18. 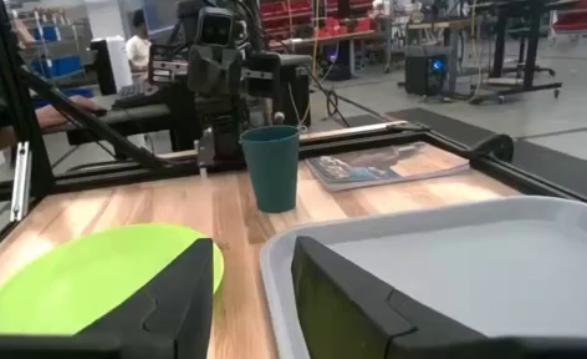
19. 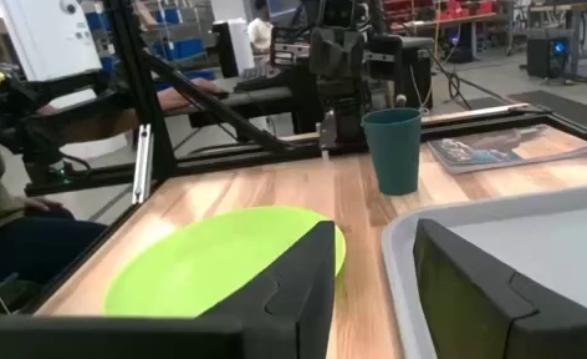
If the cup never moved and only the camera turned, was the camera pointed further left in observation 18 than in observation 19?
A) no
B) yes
A

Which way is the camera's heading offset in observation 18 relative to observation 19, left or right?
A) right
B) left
A

